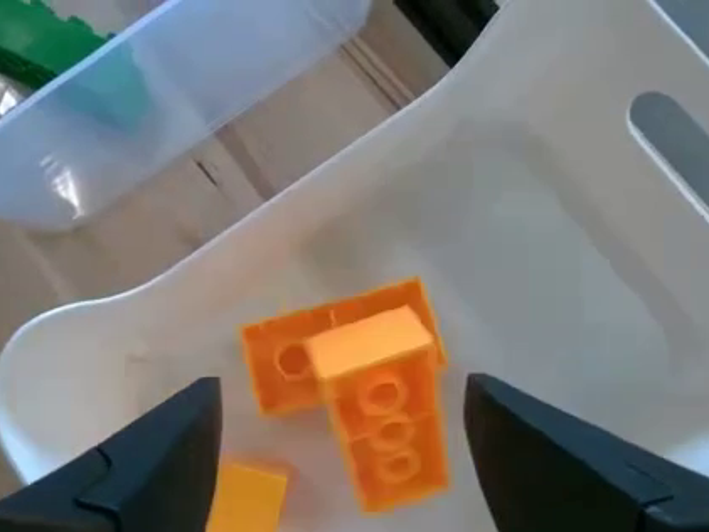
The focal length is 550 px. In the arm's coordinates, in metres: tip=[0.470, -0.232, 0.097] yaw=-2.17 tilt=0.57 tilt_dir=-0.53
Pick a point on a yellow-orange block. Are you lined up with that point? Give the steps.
Yellow-orange block: pixel (250, 487)
Going straight down, the gripper lands at: (342, 403)
Gap right in the picture ≈ -0.028 m
Gap up in the picture ≈ -0.025 m
Picture right, in the arm's axes = (cos(yaw), sin(yaw)) = (cos(-2.17), sin(-2.17)) = (-0.564, -0.826)
Picture up, in the arm's axes = (-sin(yaw), cos(yaw)) = (0.826, -0.564)
Move = gap right × picture right + gap up × picture up = -0.028 × (-0.564, -0.826) + (-0.025) × (0.826, -0.564) = (-0.005, 0.037) m
Goal = tip + move = (0.470, -0.232) + (-0.005, 0.037) = (0.465, -0.195) m
Length of the move = √((-0.005)² + 0.037²) = 0.037 m
Lined up (within 0.02 m)? 0.037 ≥ 0.02, so no
